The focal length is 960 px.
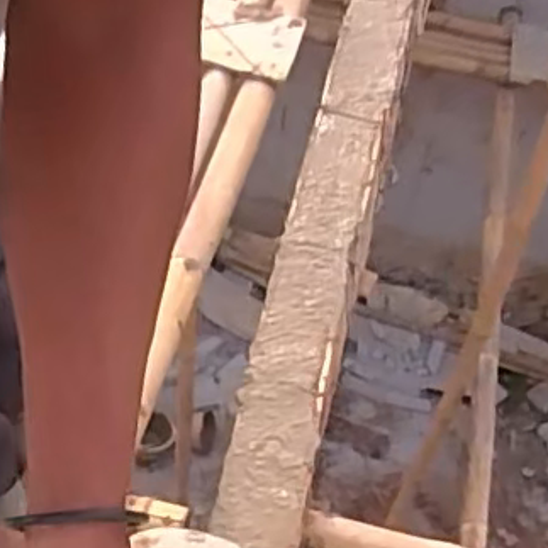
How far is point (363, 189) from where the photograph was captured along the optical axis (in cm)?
149.8

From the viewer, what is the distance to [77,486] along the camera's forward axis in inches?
14.87

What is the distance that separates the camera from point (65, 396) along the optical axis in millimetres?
380

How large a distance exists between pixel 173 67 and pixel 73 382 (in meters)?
0.13

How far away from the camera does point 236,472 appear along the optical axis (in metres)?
1.19

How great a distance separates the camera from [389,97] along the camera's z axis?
1.63m

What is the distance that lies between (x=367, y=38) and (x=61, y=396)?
141.7 cm

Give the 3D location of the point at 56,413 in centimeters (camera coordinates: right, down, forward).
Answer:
(-8.8, 5.6, 38.1)

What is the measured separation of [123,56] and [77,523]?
182 mm

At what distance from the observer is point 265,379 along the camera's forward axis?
127.2 centimetres

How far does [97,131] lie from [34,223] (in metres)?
0.04

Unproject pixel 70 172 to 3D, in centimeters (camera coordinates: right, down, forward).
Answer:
(-7.9, -3.9, 37.6)

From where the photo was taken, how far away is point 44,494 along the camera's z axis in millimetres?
383

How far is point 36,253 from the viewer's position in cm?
38.2

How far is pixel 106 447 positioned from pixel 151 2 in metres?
0.17

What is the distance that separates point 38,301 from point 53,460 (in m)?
0.07

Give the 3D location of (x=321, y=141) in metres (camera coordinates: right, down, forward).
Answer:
(0.074, -0.205, 1.536)

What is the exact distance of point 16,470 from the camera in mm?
1096
